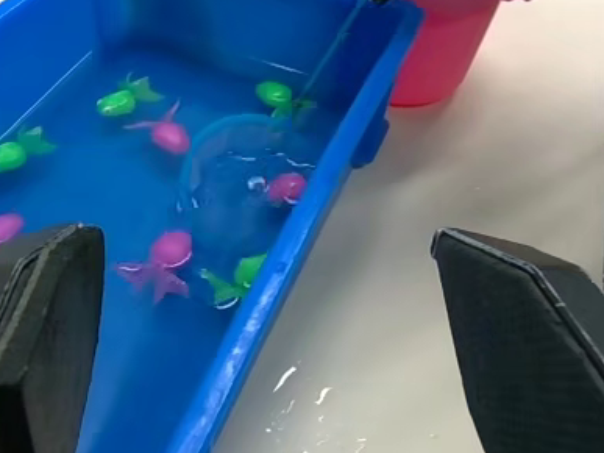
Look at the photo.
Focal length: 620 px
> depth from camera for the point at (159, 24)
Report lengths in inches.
around 14.2 in
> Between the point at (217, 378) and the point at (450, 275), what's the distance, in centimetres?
around 11.2 cm
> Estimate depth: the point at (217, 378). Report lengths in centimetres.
around 18.8 cm
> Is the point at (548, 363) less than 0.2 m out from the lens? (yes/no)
yes
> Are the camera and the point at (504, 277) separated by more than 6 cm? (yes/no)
yes
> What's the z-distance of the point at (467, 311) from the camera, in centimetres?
around 8.9 cm
